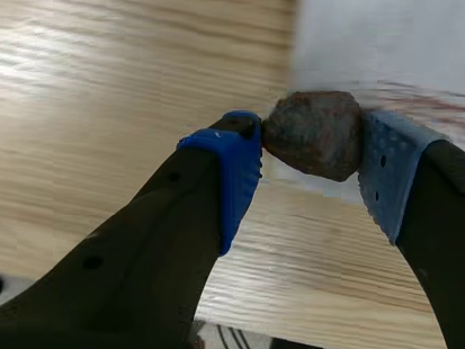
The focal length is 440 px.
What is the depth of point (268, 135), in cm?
14.0
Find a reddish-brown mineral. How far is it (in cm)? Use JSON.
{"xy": [312, 127], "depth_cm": 13.3}
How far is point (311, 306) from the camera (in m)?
0.177
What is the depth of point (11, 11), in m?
0.130
